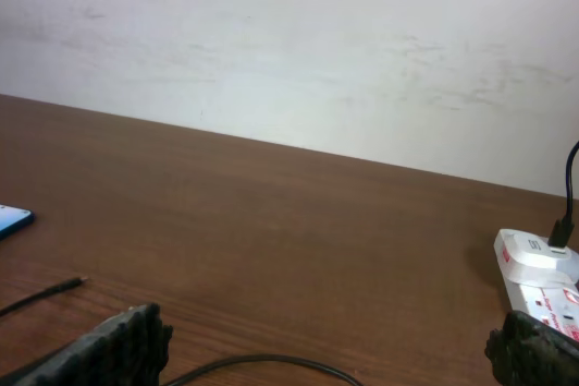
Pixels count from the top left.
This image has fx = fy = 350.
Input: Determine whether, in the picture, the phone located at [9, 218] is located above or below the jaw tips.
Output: above
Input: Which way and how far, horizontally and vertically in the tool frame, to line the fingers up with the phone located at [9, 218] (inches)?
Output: left 13.6in / down 4.1in
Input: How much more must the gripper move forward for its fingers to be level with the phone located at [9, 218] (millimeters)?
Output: 251mm
